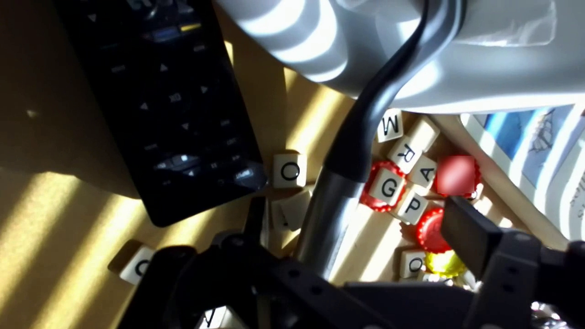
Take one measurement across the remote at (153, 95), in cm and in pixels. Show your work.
Real size ≈ 5.3 cm
Edge pixels: (104, 115), (230, 66)
Size in the image = √((230 - 104)² + (115 - 66)²) = 135 px
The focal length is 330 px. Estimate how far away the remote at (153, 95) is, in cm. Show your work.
Distance from the camera = focal length · real size / size in the image = 330 · 5.3 / 135 = 13.0 cm
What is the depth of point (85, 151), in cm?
15.1
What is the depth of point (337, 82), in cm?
15.4
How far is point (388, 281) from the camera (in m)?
0.232
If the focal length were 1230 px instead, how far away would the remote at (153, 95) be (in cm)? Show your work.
Distance from the camera = focal length · real size / size in the image = 1230 · 5.3 / 135 = 48.3 cm
